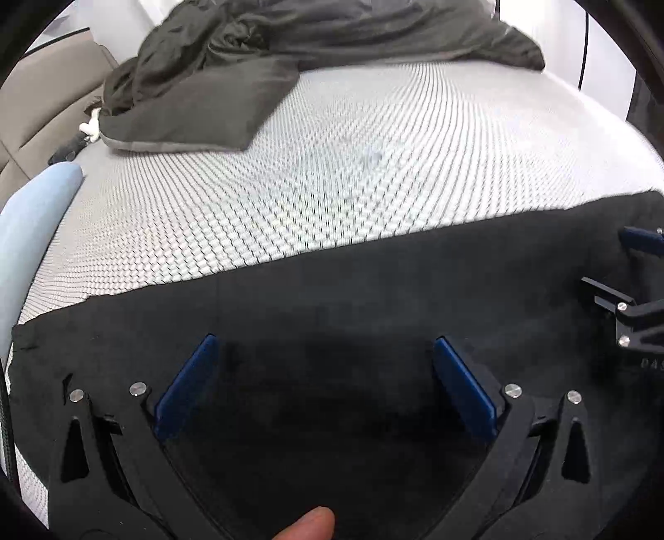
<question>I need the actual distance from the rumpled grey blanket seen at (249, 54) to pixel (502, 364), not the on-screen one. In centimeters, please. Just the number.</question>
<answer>72.6</answer>
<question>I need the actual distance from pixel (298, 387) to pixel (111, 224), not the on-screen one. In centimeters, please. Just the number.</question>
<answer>35.4</answer>
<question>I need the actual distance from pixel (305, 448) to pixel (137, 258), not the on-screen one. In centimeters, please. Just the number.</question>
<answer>24.4</answer>
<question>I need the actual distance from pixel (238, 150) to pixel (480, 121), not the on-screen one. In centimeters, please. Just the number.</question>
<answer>35.3</answer>
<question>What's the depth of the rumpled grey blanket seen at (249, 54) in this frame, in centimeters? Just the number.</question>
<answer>45.5</answer>
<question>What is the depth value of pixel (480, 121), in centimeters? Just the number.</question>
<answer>28.5</answer>
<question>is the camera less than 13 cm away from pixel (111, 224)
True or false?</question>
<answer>false</answer>
